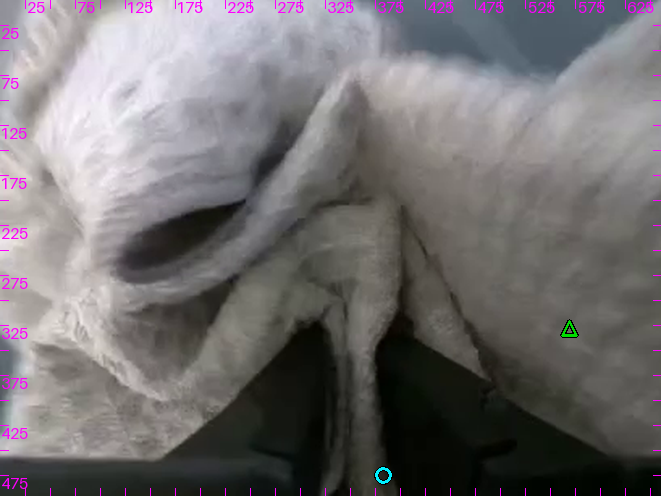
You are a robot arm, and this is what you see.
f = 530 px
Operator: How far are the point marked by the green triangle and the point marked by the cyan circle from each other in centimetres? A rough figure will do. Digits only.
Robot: 4
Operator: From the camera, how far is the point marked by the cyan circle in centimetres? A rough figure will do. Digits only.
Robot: 9
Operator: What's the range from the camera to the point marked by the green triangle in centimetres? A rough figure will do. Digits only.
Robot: 8
